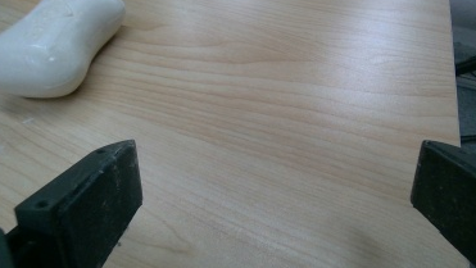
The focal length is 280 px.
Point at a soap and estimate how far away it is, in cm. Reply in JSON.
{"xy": [50, 40], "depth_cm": 14.3}
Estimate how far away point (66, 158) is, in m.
0.13
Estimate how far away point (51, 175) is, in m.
0.13
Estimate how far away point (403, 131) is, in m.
0.14
